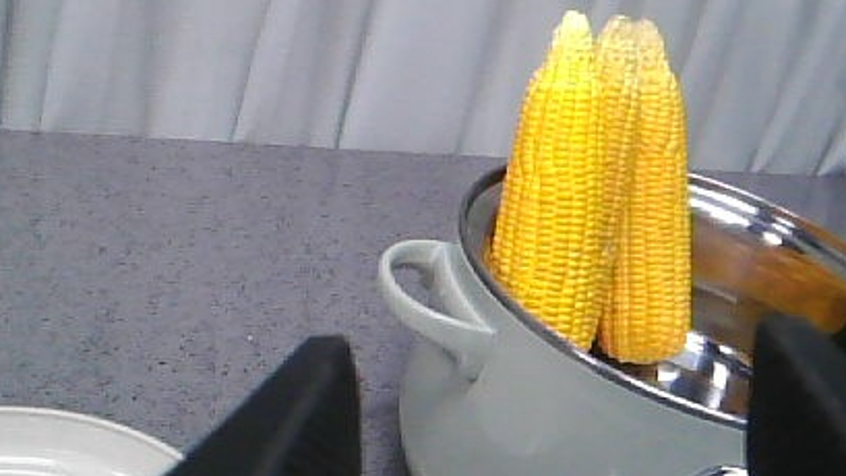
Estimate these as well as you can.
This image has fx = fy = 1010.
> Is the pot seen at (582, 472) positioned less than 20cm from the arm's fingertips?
No
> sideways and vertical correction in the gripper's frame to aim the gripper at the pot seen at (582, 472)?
Right by 1.7cm / down by 18.9cm
